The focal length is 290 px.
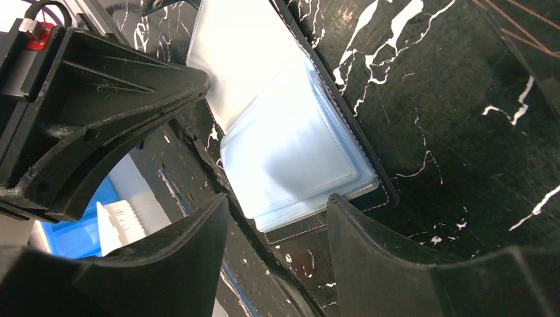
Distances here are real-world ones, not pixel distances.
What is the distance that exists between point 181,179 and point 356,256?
0.247 m

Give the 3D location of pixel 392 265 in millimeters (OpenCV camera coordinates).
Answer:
(25, 23, 62)

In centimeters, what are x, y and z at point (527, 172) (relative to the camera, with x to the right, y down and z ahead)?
(8.3, 0.4, 9.5)

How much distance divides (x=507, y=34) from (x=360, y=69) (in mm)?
56

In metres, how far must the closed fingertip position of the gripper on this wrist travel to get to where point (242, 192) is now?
0.048

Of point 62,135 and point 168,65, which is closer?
point 62,135

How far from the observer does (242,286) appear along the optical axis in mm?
272

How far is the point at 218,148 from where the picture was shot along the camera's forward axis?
22.8 centimetres

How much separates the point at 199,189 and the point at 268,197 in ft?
0.402

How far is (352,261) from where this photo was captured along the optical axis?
0.096m

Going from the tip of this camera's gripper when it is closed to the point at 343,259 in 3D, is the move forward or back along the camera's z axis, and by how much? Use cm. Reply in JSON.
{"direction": "back", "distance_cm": 4.0}

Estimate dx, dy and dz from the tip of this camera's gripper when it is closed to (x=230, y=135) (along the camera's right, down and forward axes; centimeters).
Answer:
(-3.2, -3.6, 4.4)

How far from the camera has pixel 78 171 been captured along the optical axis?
162mm

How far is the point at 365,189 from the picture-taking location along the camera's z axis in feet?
0.451

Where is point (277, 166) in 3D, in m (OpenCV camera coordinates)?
(-0.002, 0.003, 0.165)

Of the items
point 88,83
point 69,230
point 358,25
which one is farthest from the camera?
point 69,230

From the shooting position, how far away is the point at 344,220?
0.107 m

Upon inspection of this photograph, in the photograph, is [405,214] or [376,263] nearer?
[376,263]

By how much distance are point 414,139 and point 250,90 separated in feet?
0.328

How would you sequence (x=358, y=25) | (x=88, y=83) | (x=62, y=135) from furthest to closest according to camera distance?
(x=88, y=83) → (x=62, y=135) → (x=358, y=25)

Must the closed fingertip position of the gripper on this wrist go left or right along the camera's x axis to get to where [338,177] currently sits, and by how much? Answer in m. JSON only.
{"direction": "right", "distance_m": 0.030}

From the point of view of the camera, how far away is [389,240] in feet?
0.277

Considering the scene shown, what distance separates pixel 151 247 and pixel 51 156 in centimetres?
9.7

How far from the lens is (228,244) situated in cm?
27.0

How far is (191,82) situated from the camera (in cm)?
18.4

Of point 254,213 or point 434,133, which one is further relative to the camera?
point 254,213

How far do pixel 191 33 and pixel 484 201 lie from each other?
0.207 metres
